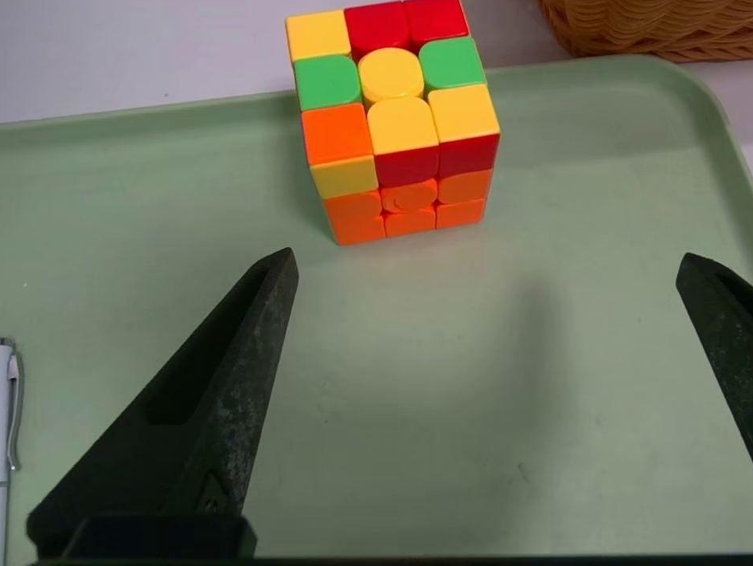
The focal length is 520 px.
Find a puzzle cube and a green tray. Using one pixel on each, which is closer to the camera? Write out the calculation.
Puzzle cube: pixel (397, 110), depth ≈ 14.9 cm
Green tray: pixel (500, 421), depth ≈ 17.2 cm
Depths: 14.9 < 17.2
Closer to the camera: puzzle cube
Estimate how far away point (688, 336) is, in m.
0.18
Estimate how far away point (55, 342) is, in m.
0.18
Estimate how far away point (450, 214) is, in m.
0.19
